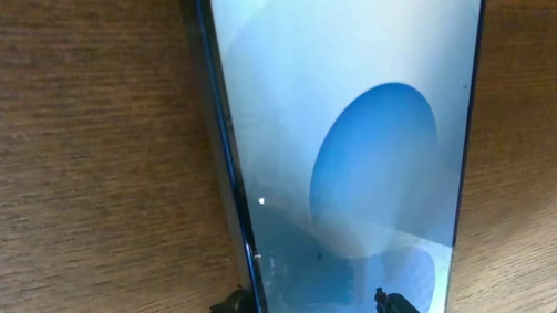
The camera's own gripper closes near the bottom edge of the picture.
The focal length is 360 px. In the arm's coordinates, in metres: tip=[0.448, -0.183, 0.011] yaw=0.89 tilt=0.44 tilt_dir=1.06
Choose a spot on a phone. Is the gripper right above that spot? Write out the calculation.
Phone: pixel (336, 61)
Going straight down, the gripper lands at: (312, 295)
Gap right in the image ≈ 0.005 m
Gap up in the image ≈ 0.062 m
Image right, in the arm's axes = (cos(yaw), sin(yaw)) = (cos(0.89), sin(0.89)) = (0.629, 0.777)
Image up, in the arm's axes = (-sin(yaw), cos(yaw)) = (-0.777, 0.629)
Move = gap right × image right + gap up × image up = 0.005 × (0.629, 0.777) + 0.062 × (-0.777, 0.629) = (-0.045, 0.043) m
Goal = tip + move = (0.448, -0.183) + (-0.045, 0.043) = (0.403, -0.140) m
Distance to move = √((-0.045)² + 0.043²) = 0.062 m
Lined up (within 0.02 m)? 0.062 ≥ 0.02, so no
